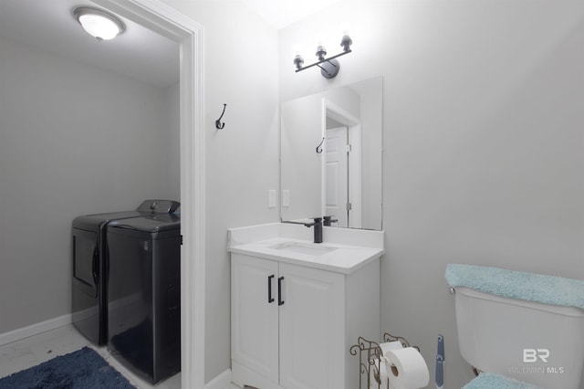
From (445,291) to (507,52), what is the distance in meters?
1.20

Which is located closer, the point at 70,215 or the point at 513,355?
the point at 513,355

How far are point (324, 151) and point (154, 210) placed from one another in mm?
1680

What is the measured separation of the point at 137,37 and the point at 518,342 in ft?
9.84

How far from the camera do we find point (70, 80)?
7.88 feet

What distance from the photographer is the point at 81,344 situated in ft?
6.84

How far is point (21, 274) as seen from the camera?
2.17 m

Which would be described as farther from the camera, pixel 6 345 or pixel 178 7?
pixel 6 345

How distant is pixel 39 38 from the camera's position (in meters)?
2.08

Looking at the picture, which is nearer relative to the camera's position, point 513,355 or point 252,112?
point 513,355

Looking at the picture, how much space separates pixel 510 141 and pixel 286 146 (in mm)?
1336

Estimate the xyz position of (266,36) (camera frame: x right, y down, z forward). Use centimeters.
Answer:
(-19, -118, 192)

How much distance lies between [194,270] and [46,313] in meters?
1.94

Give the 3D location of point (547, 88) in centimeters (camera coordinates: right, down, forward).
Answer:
(112, -46, 112)

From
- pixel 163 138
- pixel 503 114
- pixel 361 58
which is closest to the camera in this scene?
pixel 503 114

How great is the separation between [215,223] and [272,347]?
0.78 metres

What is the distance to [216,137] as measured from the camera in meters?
1.56

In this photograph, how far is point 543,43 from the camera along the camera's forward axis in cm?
113

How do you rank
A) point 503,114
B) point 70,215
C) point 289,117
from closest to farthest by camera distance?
point 503,114 < point 289,117 < point 70,215

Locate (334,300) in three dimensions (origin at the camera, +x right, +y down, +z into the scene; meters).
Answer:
(0.20, 0.50, 1.22)

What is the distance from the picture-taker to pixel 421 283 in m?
1.43

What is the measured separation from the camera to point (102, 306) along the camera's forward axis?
200 cm

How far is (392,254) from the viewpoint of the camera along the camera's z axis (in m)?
1.52
